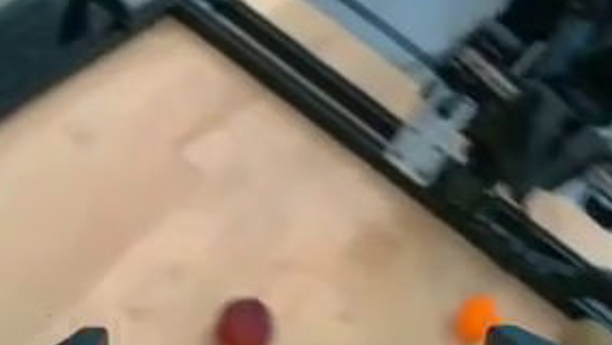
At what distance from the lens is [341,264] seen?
0.654 m

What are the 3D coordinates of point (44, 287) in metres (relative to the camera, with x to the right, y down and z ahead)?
(-0.197, 0.086, 0.503)

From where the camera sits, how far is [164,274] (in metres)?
0.559

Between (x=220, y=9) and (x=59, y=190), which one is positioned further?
(x=220, y=9)

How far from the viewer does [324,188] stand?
2.319ft

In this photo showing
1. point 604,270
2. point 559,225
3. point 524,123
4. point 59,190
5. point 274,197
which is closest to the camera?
point 524,123

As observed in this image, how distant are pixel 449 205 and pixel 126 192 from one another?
343mm

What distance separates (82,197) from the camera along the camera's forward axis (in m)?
0.570

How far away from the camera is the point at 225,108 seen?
2.345 ft

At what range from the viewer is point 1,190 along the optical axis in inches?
21.19

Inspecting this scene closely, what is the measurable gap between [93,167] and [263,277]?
6.95 inches

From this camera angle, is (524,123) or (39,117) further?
(39,117)

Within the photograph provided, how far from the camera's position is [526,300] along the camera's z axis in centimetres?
73.5

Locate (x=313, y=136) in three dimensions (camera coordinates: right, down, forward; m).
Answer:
(0.006, -0.036, 0.748)

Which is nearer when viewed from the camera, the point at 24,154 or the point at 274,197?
the point at 24,154

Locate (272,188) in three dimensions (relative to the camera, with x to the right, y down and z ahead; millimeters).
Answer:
(-34, 16, 676)

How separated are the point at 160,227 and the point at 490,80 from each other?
285mm

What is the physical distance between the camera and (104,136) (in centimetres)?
62.2

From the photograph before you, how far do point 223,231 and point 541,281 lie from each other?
1.134ft

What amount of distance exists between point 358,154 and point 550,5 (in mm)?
468

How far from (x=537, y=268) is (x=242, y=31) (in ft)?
1.326

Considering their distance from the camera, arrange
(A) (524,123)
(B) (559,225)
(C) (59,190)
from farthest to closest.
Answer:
(B) (559,225) → (C) (59,190) → (A) (524,123)

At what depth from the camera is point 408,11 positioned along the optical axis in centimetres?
279.2
